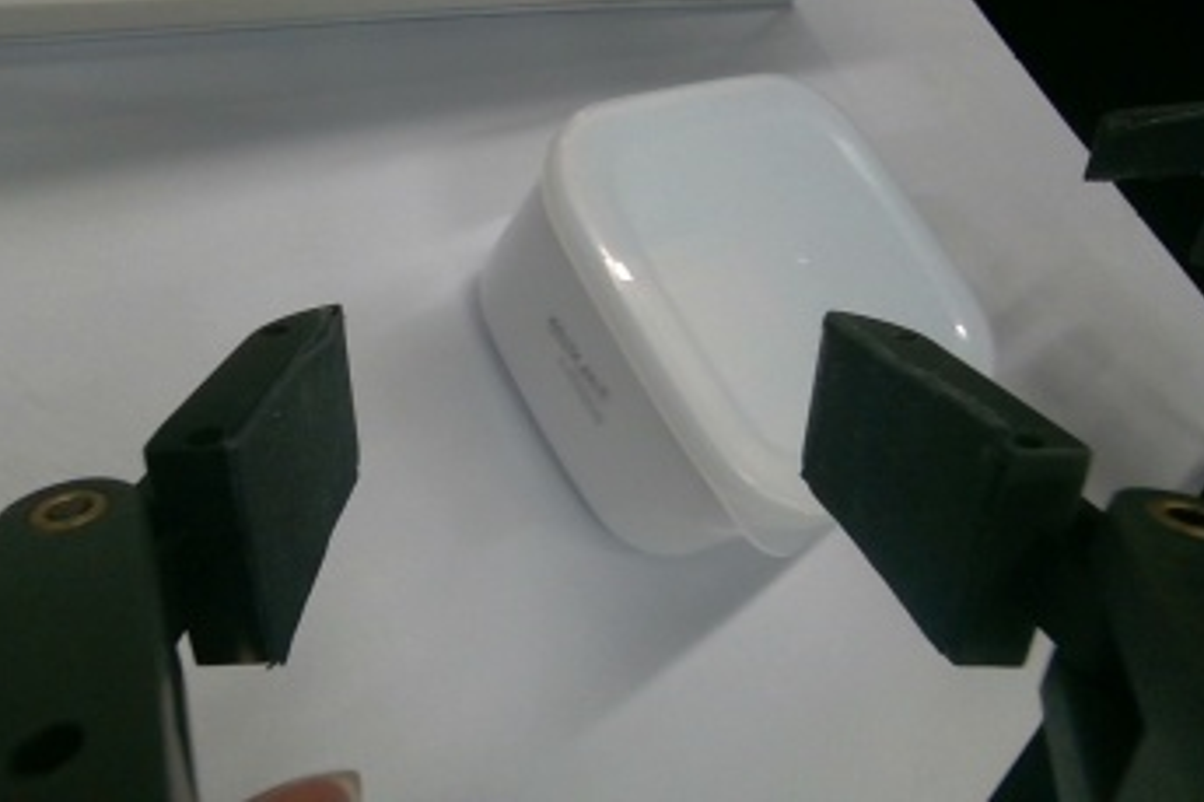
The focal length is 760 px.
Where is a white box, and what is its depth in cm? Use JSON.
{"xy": [743, 292], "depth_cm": 18.1}
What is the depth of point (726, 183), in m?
0.196
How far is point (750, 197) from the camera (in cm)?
19.8
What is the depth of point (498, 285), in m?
0.209
